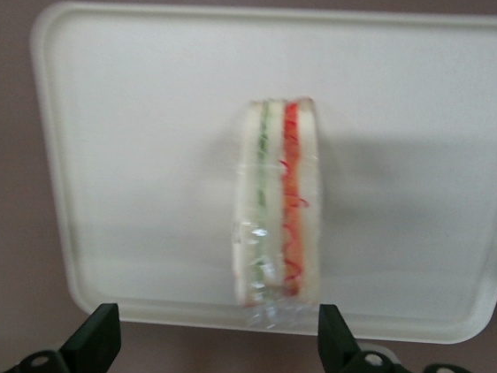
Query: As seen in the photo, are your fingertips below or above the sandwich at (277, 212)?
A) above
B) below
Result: B)
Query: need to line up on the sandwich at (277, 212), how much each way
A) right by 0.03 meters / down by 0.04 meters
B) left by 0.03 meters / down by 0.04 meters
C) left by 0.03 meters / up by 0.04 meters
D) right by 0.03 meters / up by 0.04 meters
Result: D)
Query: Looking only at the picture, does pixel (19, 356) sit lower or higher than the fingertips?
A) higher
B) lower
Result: B)
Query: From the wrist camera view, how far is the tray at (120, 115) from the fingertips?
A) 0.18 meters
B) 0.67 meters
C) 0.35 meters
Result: A)
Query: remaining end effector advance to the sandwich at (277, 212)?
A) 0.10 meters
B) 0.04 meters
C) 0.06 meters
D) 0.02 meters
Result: B)
